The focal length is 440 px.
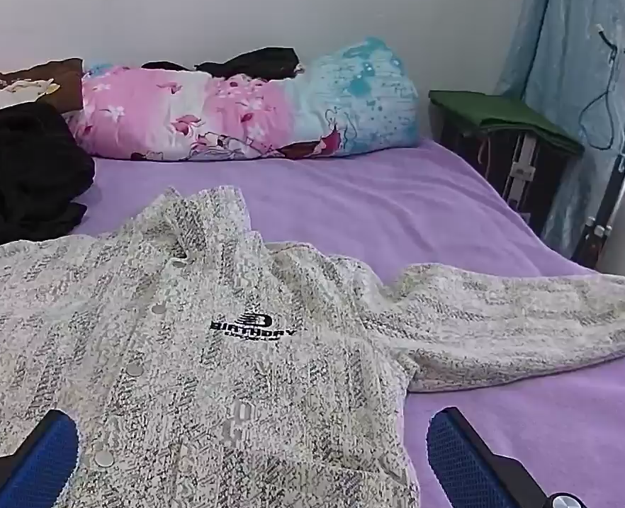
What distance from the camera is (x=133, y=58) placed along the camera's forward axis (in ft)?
4.089

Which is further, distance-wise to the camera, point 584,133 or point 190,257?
point 584,133

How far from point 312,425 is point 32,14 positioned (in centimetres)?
152.5

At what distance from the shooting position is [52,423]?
8.3 cm

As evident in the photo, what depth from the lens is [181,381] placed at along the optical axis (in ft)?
1.285

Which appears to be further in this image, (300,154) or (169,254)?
(300,154)

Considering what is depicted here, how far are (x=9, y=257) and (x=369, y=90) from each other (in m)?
0.881

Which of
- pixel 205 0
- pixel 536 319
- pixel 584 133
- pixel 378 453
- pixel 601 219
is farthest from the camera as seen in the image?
pixel 205 0

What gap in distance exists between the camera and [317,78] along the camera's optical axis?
42.91 inches

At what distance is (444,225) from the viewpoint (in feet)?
2.515

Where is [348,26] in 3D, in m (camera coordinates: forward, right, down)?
(1.296, 0.137, -0.745)

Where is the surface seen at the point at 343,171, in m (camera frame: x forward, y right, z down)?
(1.006, 0.074, -0.193)

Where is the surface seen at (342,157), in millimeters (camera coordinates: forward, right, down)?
(1084, 79, -242)

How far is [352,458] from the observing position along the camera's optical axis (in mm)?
333

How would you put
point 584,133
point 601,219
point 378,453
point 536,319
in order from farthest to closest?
1. point 584,133
2. point 601,219
3. point 536,319
4. point 378,453

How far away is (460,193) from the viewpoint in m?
0.886

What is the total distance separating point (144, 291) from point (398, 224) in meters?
0.453

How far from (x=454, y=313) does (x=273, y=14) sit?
114.2 cm

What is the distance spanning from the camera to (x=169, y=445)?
327mm

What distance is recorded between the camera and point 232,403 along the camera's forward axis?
0.377 metres

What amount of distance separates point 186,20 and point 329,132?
649mm

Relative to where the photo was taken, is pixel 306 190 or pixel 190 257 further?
pixel 306 190

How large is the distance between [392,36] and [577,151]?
0.701 meters
